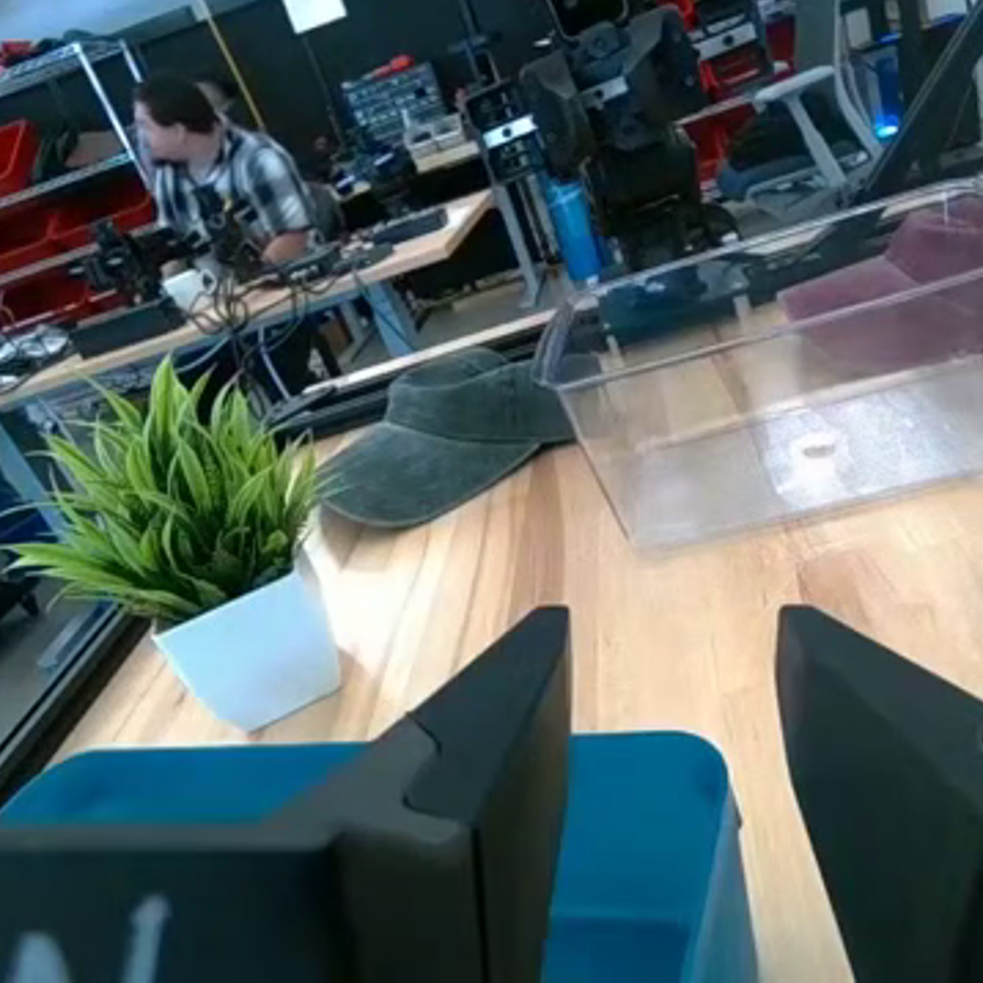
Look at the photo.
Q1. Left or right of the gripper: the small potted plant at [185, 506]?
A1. Left.

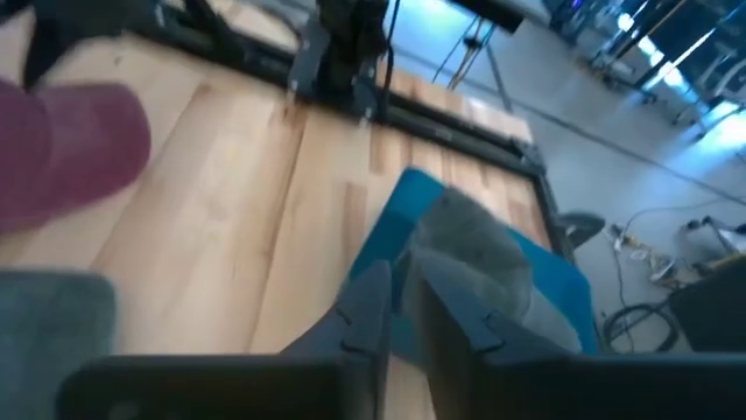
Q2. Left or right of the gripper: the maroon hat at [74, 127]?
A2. Left.

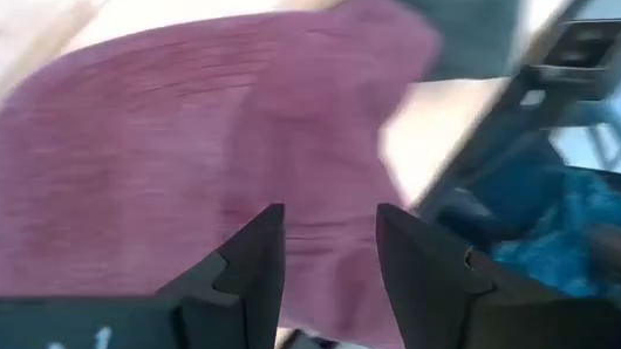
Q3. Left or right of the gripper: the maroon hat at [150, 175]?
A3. Left.

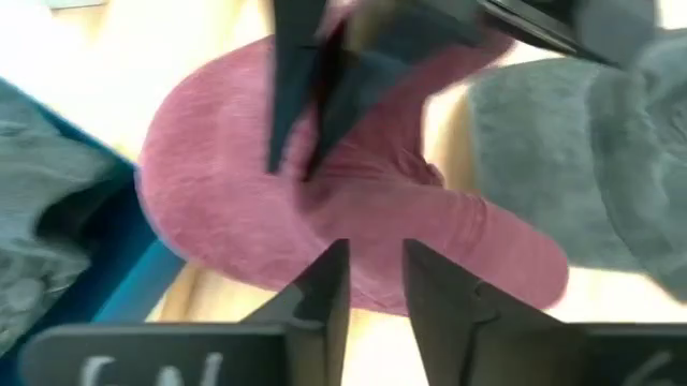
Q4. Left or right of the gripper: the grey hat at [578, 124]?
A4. Right.

